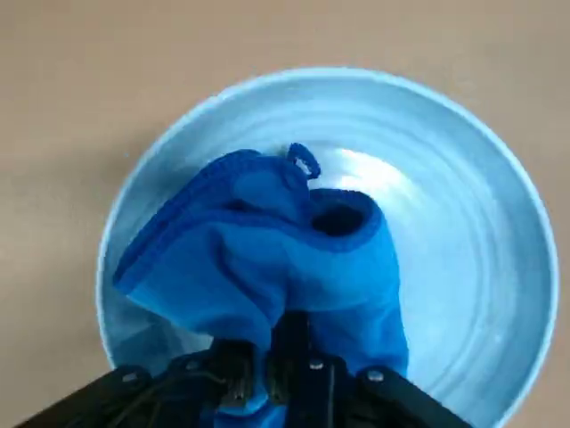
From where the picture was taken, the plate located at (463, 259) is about 16.2cm away.
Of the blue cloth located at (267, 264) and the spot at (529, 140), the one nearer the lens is the blue cloth located at (267, 264).
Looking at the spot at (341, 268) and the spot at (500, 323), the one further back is the spot at (500, 323).
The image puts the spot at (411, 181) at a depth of 15.7cm.
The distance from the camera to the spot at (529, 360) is 15.2cm.
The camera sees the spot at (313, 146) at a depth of 15.5cm.
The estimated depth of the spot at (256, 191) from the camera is 14.0cm.
